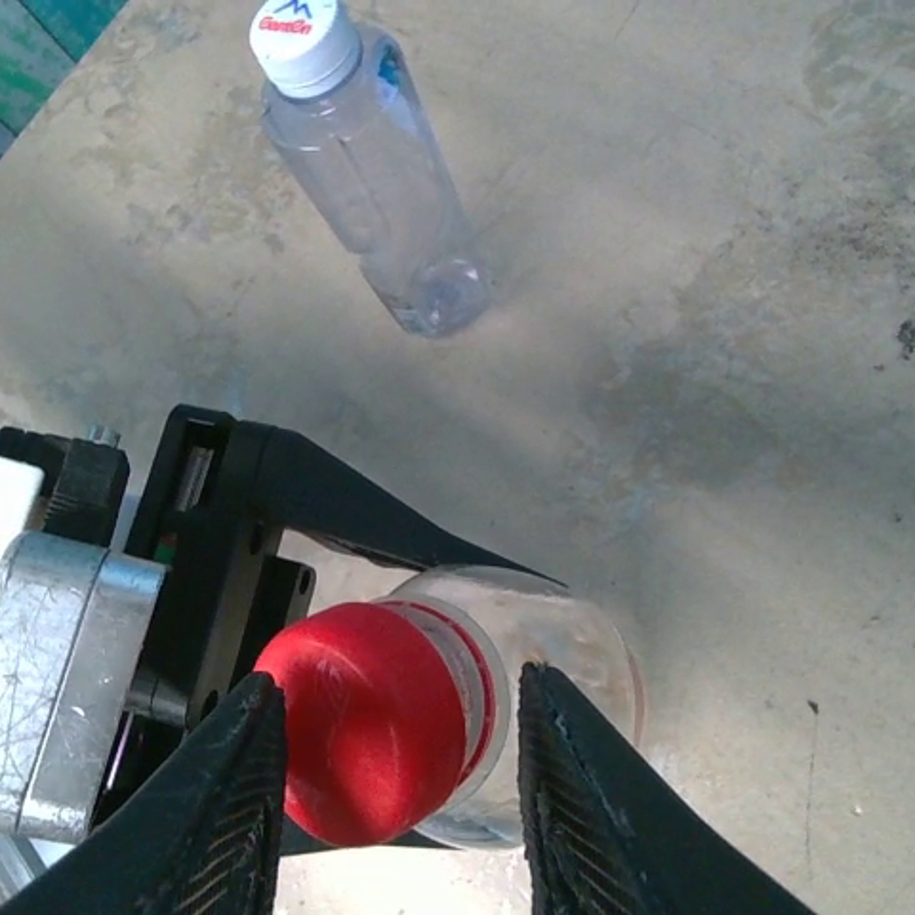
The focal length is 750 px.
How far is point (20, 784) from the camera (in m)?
0.107
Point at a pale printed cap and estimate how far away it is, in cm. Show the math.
Location: (302, 42)
Opposite edges: (252, 49), (357, 49)
Size in pixels = 357 - 252 = 105 px
Actual size ≈ 3.4 cm
Depth = focal length · actual size / size in pixels = 750 · 3.4 / 105 = 24.3 cm
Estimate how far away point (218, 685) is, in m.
0.176
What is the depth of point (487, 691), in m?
0.116
